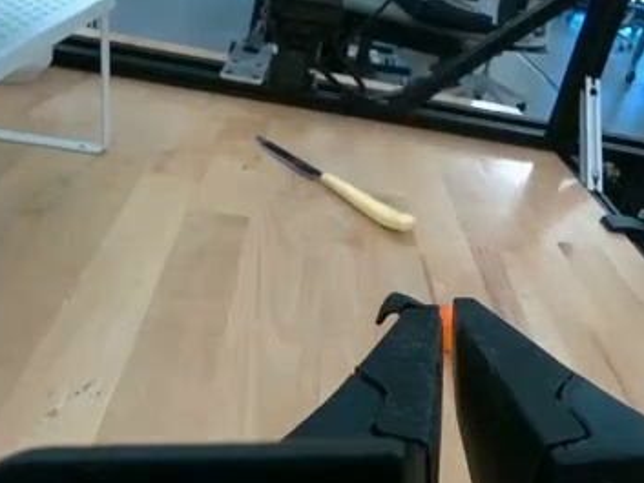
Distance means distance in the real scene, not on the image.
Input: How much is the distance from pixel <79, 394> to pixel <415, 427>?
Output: 0.287 m
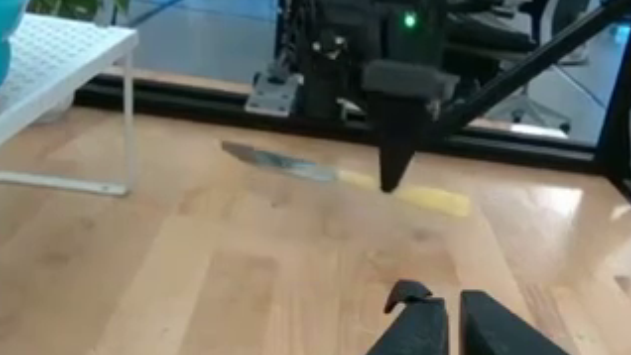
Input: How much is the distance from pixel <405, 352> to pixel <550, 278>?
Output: 0.473 m
